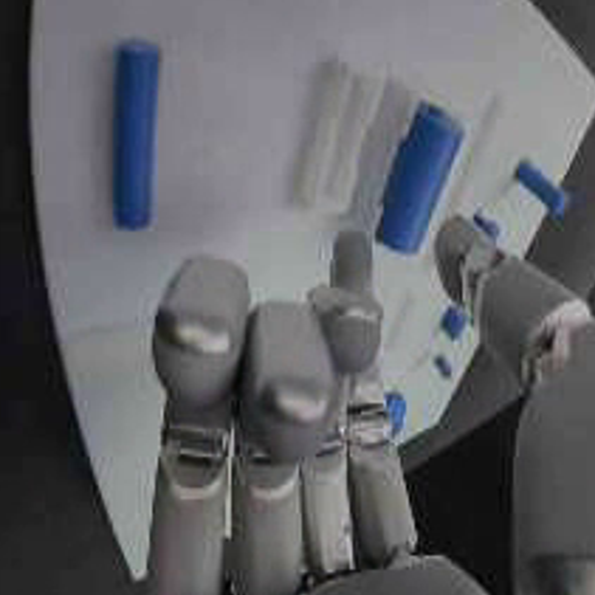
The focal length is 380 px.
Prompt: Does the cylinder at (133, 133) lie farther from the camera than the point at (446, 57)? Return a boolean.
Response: False

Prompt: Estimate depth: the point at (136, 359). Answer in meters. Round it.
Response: 0.19m.

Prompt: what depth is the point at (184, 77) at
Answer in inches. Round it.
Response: 5in.

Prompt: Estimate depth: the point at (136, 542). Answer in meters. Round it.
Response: 0.26m.

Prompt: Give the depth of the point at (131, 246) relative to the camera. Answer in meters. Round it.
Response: 0.16m.

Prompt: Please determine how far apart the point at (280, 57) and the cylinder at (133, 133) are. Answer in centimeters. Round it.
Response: 6cm.

